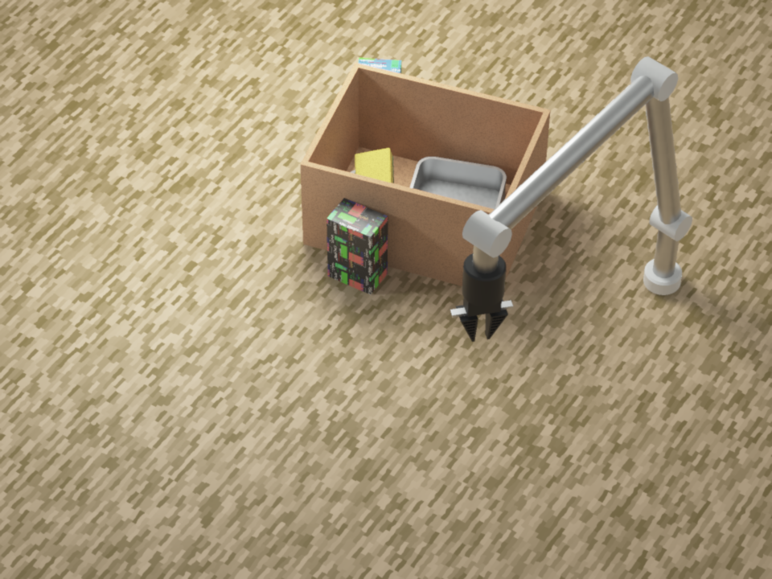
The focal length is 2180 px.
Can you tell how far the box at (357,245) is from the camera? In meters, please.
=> 4.08 metres
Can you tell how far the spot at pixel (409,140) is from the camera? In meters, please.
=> 4.36 metres
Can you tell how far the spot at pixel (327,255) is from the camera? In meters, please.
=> 4.15 metres
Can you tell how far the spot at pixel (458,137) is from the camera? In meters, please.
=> 4.31 metres
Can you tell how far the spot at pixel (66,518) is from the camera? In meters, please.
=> 3.81 metres
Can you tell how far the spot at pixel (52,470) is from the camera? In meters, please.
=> 3.88 metres
